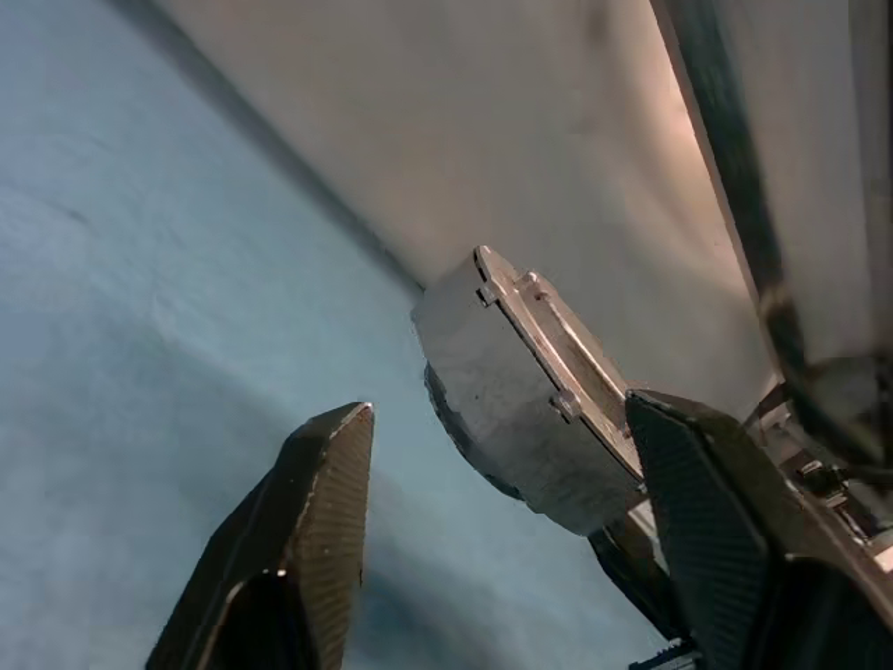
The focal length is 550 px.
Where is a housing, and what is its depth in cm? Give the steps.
Pixel: (522, 398)
Edge pixels: (436, 282), (622, 513)
Size in pixels = √((622 - 436)² + (513 - 282)²) = 297 px
Actual size ≈ 7.0 cm
Depth = focal length × actual size / size in pixels = 550 × 7.0 / 297 = 13.0 cm
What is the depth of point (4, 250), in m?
0.160
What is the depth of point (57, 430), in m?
0.142
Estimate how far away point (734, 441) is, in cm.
7.7
